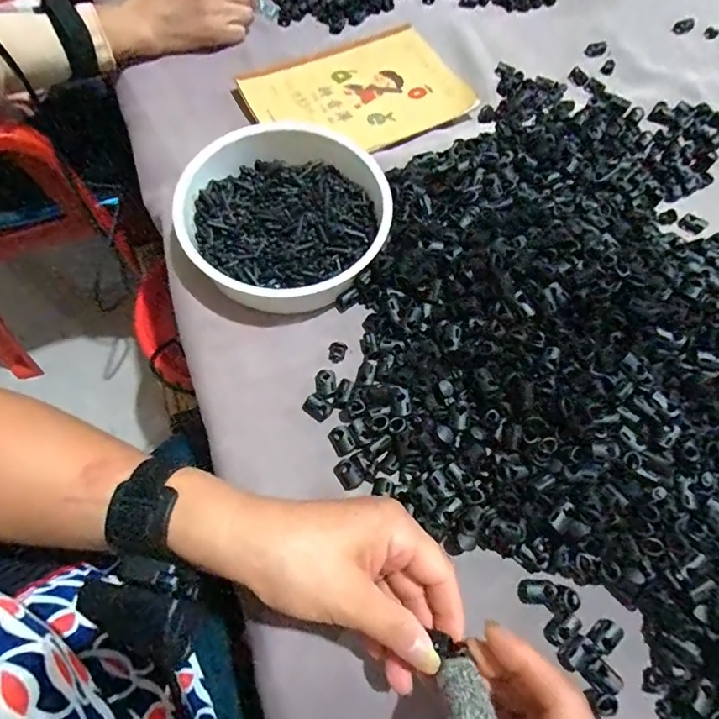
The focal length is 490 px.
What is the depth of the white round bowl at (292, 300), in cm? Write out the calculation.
Opposite edges: (172, 214), (393, 214)
True size ~ 17.8 cm
Size in the image = 393 - 172 = 221 px
Distance from the camera = focal length * true size / size in the image = 490 * 17.8 / 221 = 39.5 cm
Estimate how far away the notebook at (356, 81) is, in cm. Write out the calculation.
Opposite edges: (255, 120), (446, 64)
True size ~ 19.9 cm
Size in the image = sqrt((446 - 255)**2 + (120 - 64)**2) = 199 px
Distance from the camera = focal length * true size / size in the image = 490 * 19.9 / 199 = 49.0 cm
